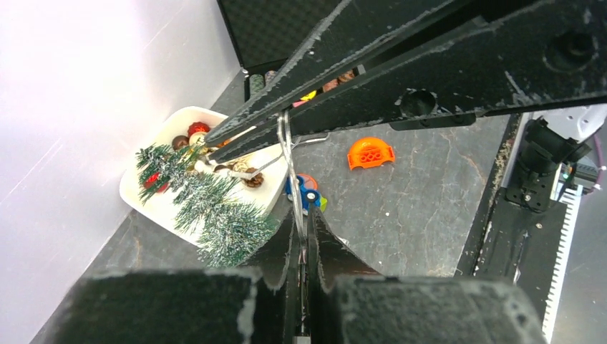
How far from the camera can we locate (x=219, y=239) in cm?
32.3

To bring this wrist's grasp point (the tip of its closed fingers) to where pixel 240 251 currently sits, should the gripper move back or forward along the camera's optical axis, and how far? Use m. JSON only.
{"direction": "forward", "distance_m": 0.178}

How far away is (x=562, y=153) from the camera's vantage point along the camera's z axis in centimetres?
49.9

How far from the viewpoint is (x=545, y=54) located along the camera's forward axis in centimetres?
6.3

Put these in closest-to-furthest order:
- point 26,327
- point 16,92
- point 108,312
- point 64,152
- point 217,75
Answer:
1. point 108,312
2. point 16,92
3. point 64,152
4. point 26,327
5. point 217,75

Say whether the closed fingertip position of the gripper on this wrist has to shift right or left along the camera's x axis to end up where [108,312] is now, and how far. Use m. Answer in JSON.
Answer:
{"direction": "left", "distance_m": 0.018}

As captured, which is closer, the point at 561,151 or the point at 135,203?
the point at 561,151

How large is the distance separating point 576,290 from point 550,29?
2.079ft

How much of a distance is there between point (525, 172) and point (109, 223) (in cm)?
90.4

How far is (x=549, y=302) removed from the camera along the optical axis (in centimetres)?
50.5

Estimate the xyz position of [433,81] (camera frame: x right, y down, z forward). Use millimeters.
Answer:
(32, -24, 80)

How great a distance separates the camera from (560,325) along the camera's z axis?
0.489 m

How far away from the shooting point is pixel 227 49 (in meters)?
0.856

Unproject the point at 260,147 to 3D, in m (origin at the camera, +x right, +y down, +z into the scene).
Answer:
(-0.018, -0.010, 0.116)

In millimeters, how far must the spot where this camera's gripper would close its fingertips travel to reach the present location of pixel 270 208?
502

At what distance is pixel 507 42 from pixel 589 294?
2.099ft

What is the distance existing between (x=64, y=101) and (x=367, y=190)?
602 millimetres

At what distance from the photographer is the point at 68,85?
0.556 m

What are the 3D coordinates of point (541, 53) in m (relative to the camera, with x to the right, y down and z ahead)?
(0.048, -0.025, 0.064)

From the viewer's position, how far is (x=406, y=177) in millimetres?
655

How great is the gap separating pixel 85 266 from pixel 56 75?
0.424 metres

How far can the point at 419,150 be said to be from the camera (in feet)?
2.225

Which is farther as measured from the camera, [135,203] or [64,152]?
[135,203]

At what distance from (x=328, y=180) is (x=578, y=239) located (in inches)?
18.27

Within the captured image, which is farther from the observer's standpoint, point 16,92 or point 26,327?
point 26,327

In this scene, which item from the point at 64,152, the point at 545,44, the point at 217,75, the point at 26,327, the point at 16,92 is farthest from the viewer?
the point at 217,75

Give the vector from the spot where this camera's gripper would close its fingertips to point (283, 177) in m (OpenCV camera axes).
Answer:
(-0.049, -0.011, 0.477)
